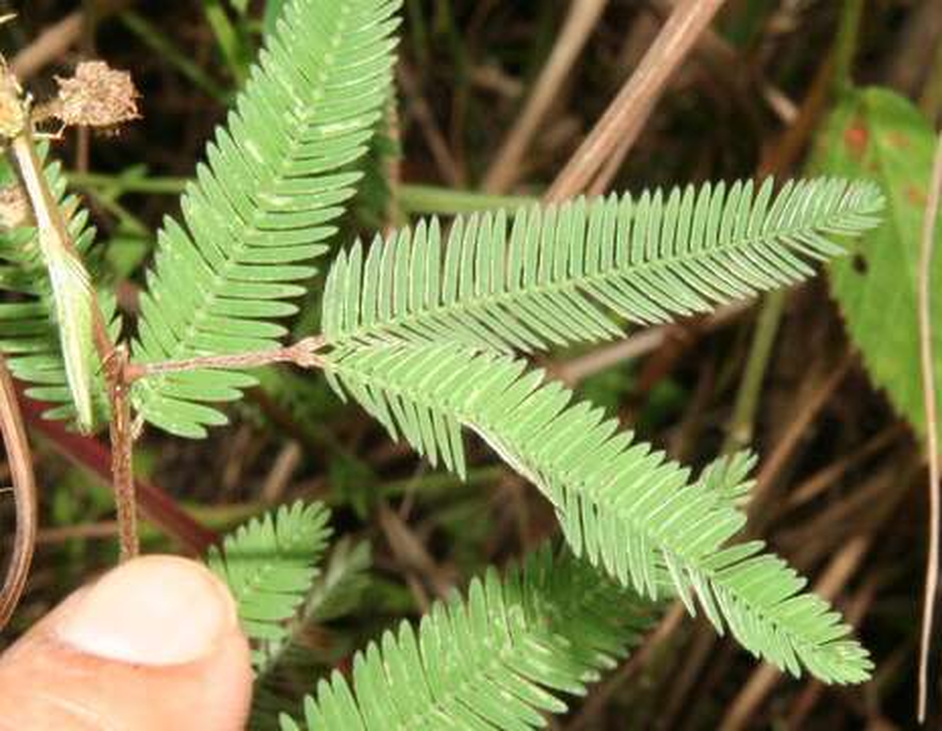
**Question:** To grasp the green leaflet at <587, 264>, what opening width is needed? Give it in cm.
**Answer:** 1.3 centimeters

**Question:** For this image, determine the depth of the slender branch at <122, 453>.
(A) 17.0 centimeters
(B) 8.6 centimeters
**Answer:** (A)

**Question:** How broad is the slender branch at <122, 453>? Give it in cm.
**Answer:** 0.2 centimeters

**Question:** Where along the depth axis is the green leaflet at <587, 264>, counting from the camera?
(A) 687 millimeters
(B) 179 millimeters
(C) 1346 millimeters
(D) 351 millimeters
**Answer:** (B)

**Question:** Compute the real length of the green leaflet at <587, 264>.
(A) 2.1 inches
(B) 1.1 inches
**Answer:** (A)

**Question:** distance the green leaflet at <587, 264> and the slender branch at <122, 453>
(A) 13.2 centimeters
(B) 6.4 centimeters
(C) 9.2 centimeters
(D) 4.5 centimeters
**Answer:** (D)

